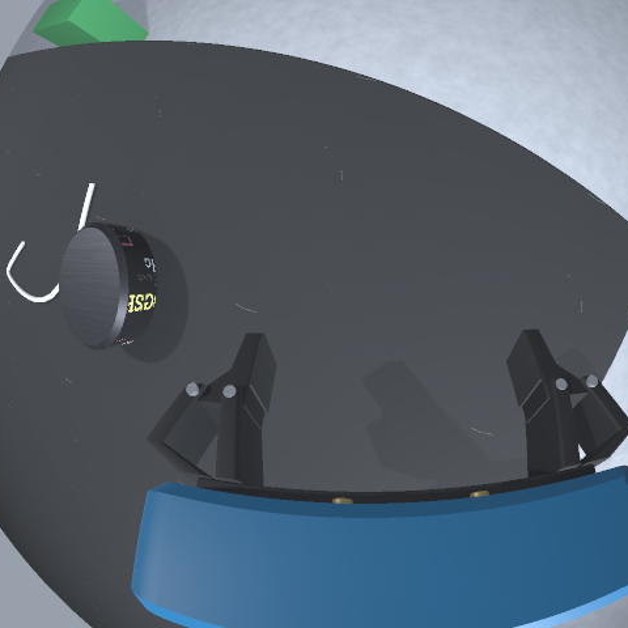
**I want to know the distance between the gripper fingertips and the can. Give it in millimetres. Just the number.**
171

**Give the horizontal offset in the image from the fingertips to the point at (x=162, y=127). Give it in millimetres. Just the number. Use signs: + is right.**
-157

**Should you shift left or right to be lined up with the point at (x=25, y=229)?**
left

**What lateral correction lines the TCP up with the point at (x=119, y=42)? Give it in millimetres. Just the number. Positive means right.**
-253

